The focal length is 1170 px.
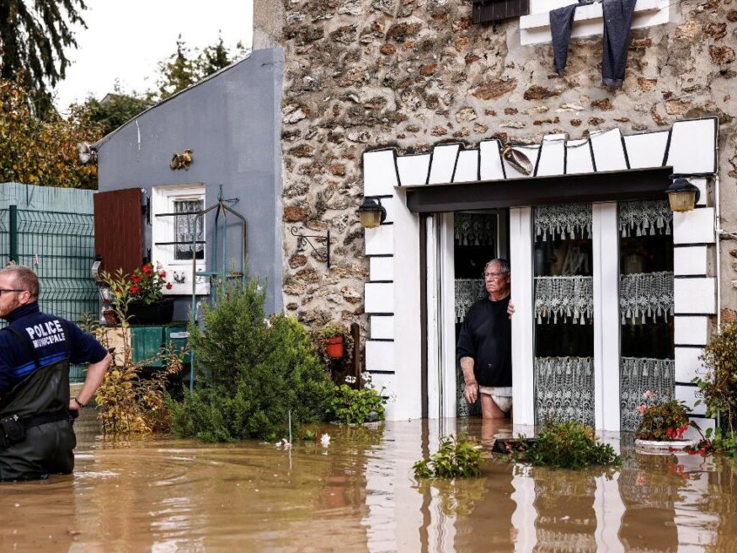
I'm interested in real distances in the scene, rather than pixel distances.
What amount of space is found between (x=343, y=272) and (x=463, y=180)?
161 centimetres

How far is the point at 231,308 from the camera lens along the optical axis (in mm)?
10332

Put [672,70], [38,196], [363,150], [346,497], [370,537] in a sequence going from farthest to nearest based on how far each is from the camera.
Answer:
[38,196], [363,150], [672,70], [346,497], [370,537]

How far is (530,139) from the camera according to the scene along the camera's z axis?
10.3m

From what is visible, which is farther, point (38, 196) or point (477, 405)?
point (38, 196)

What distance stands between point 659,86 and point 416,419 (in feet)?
12.8

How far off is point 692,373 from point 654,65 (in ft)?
8.28

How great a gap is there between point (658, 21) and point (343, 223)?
362 cm

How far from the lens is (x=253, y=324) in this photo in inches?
410

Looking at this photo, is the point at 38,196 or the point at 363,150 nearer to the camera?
the point at 363,150

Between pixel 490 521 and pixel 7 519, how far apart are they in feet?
8.96

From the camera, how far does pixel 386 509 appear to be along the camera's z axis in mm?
6872

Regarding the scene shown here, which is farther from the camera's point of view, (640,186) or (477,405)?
(477,405)

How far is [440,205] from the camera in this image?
11066 mm

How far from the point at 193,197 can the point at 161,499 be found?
581 cm

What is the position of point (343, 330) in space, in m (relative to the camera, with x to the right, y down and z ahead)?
(-0.25, 0.52, 11.40)

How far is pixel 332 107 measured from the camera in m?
11.5

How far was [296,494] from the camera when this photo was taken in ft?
24.3

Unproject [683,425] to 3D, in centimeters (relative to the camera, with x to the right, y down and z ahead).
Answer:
(244, 115, 906)

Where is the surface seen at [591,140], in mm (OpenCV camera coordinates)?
(1881, -1146, 9851)

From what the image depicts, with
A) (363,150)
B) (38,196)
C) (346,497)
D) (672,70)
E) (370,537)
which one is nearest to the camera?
(370,537)

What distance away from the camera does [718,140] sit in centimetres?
922

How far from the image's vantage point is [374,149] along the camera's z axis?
443 inches
